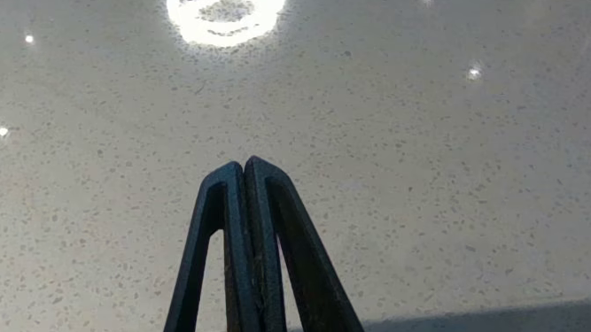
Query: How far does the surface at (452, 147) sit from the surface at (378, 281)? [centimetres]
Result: Just about 11.8 centimetres.
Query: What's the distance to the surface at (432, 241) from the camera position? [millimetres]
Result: Approximately 338 millimetres.
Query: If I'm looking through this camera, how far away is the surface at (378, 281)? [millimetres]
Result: Approximately 318 millimetres.
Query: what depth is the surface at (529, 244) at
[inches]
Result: 13.3 inches or so.
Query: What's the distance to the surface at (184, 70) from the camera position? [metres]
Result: It's about 0.453 metres away.
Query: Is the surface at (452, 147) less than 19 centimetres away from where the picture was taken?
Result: No
